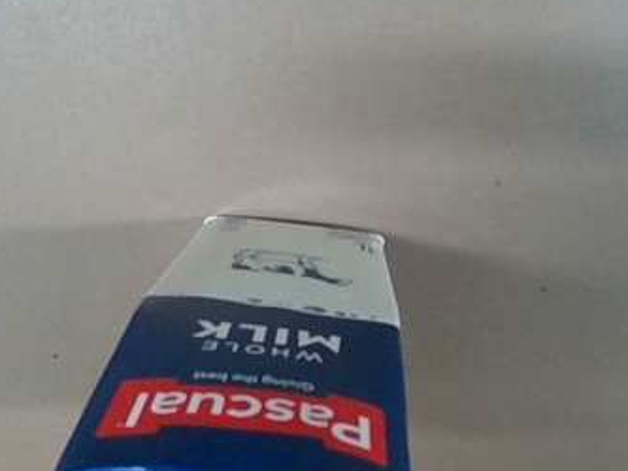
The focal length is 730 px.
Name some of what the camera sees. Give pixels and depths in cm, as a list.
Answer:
- milk (240, 390): 14.5 cm

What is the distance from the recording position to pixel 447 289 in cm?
31.3

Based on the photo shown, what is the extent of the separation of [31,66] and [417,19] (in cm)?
15.3

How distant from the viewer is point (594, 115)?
0.296 meters

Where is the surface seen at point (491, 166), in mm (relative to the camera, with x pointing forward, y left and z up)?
(300, -71, 27)

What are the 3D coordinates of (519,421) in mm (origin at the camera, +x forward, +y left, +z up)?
(329, -93, -84)

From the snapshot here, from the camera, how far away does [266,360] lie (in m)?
0.158

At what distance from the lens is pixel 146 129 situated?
297mm

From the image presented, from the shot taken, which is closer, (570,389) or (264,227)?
(264,227)

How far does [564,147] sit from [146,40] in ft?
0.562

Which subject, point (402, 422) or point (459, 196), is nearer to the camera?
point (402, 422)

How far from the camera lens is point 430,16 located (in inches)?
11.28

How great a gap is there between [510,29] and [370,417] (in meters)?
0.195

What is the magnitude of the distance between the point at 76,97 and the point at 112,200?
4.4 cm

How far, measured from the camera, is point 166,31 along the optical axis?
28.7 centimetres

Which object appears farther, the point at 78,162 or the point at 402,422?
the point at 78,162

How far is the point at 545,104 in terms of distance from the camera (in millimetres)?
295

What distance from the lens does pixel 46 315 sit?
317 mm
